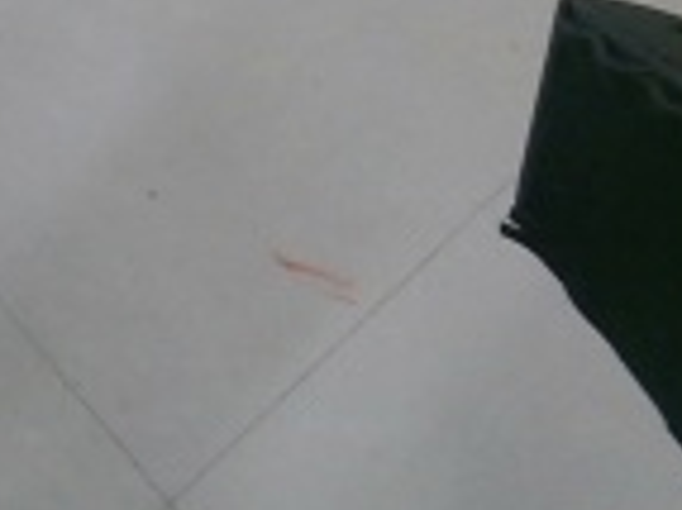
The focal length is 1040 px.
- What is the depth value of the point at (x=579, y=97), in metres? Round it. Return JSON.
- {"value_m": 0.10}
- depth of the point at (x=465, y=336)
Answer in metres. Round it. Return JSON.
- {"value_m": 0.17}
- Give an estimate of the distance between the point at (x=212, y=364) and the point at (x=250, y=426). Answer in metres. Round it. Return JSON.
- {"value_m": 0.01}
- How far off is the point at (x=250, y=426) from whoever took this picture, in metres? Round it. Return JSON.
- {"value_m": 0.15}
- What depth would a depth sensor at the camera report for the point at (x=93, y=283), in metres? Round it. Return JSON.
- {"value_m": 0.15}
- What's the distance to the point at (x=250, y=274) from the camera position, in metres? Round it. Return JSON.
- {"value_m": 0.16}
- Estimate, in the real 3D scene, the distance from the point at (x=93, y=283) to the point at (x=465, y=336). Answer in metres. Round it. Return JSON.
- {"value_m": 0.06}
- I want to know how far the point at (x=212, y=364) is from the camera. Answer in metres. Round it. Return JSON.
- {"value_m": 0.15}
